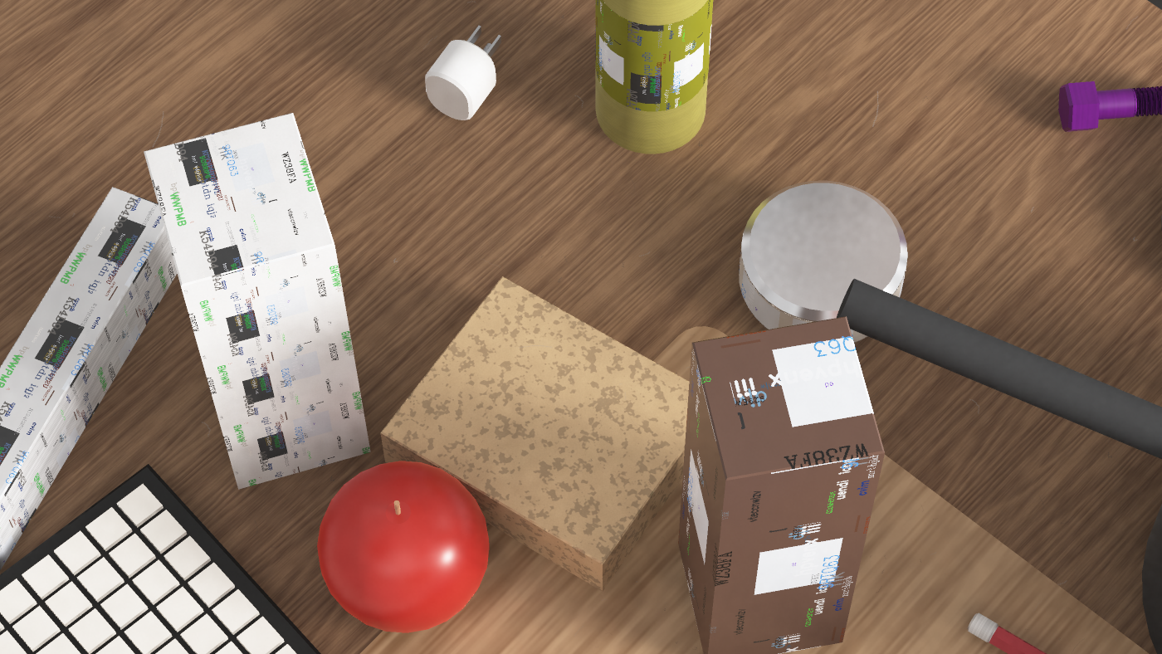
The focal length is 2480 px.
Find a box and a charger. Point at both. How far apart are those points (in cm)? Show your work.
Box: at (262, 297), depth ≈ 109.4 cm
Charger: at (462, 77), depth ≈ 131.9 cm
Difference across the image ≈ 14.2 cm
Depth difference = 131.9 - 109.4 = 22.5 cm
Distance = sqrt(difference across the image^2 + depth difference^2) = sqrt(14.2^2 + 22.5^2) = 26.6 cm
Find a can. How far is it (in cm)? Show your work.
Pixel: (817, 252)
Opposite edges: (739, 263), (904, 235)
Apparent span = sqrt((904 - 739)^2 + (263 - 235)^2) = 167 px
Real span ≈ 8.6 cm
Distance = focal length * real span / apparent span = 2480 * 8.6 / 167 = 127.7 cm
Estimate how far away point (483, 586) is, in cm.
121.2
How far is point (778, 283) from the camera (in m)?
1.256
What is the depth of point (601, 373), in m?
1.232
